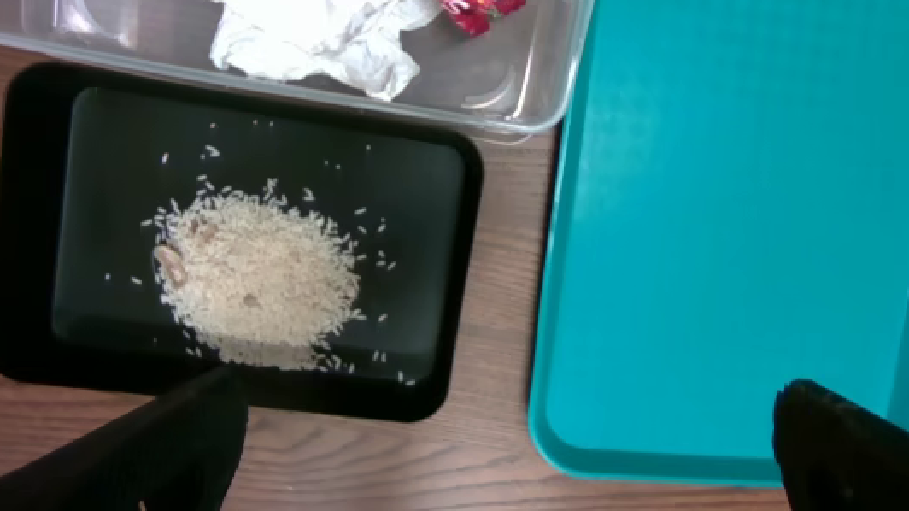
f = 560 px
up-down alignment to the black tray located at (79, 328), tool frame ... down by 0.160 m
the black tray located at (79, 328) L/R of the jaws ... left
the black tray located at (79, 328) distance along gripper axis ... 0.216 m
